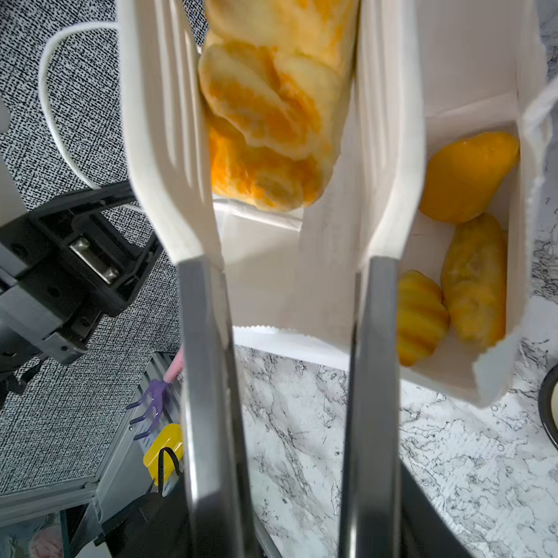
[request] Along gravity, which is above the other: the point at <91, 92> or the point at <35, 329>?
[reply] The point at <35, 329>
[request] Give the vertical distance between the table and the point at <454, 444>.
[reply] Around 0.0 centimetres
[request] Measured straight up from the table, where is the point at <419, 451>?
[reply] Around 0.0 centimetres
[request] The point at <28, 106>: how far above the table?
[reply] Around 30.5 centimetres
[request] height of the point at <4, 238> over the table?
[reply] Around 33.0 centimetres
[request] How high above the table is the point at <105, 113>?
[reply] Around 23.3 centimetres
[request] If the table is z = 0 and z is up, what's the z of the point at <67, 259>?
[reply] Around 30.3 centimetres
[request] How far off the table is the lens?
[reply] Around 35.8 centimetres
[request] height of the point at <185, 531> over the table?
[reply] Around 31.2 centimetres
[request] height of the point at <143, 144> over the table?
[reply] Around 33.3 centimetres
